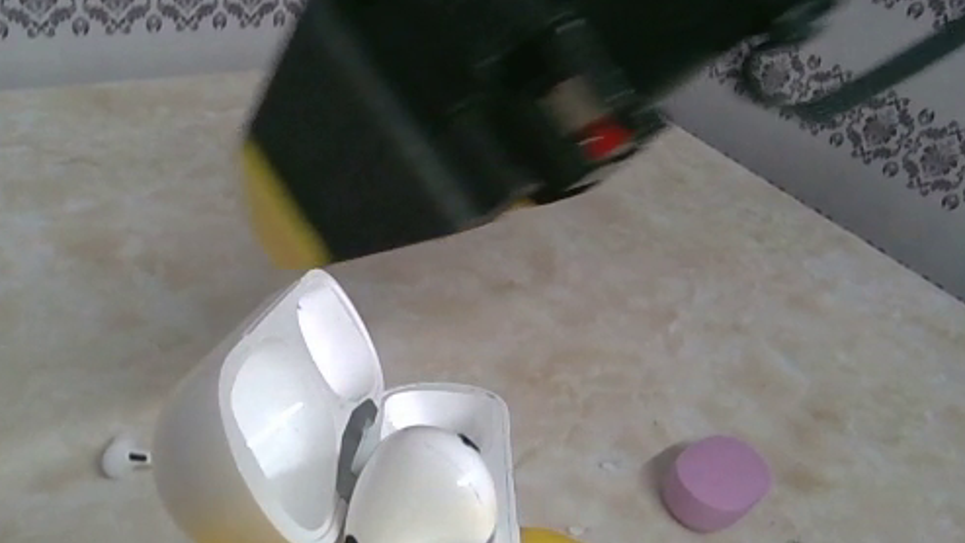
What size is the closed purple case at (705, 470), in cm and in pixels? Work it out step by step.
Actual size: about 4.6 cm
Endpoints: (686, 441), (738, 519)
Size in pixels = sqrt((738 - 686)^2 + (519 - 441)^2) = 94 px
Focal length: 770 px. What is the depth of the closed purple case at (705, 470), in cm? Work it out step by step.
Distance from the camera = focal length * actual size / size in pixels = 770 * 4.6 / 94 = 37.7 cm
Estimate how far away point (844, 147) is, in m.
0.764
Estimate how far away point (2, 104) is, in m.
0.569
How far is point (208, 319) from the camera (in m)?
0.437
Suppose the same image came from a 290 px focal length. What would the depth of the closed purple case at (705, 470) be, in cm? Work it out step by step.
Distance from the camera = focal length * actual size / size in pixels = 290 * 4.6 / 94 = 14.2 cm
